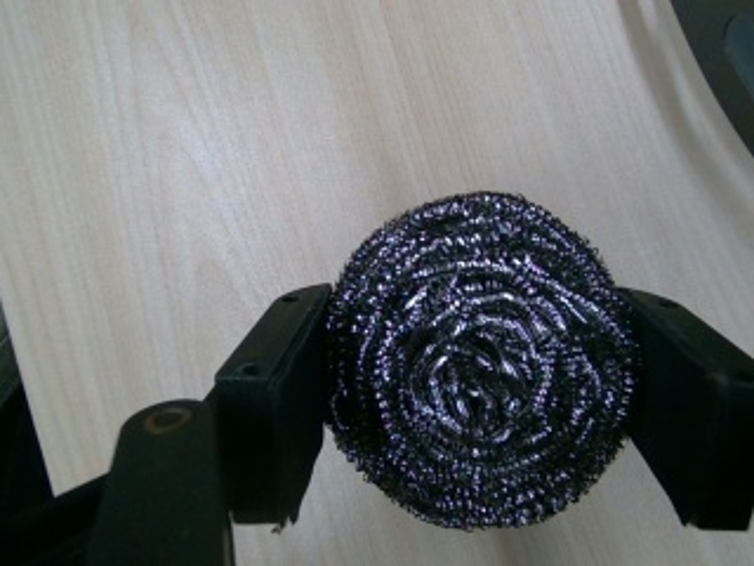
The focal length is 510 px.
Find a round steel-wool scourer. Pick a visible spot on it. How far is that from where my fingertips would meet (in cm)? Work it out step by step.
Where the fingertips would meet: at (461, 312), depth ≈ 11.2 cm
Round steel-wool scourer: at (481, 347), depth ≈ 7.6 cm
Ahead = object depth − fingertip depth = 7.6 − 11.2 = -3.6 cm
Right of the fingertips ≈ 0.0 cm
Down from the fingertips ≈ 0.3 cm
Straight-line distance = √(ahead² + right² + down²) = √((-3.6)² + 0.0² + 0.3²) = 3.6 cm
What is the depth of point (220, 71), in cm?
16.5
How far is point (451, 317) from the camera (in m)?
0.078
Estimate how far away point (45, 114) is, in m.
0.167
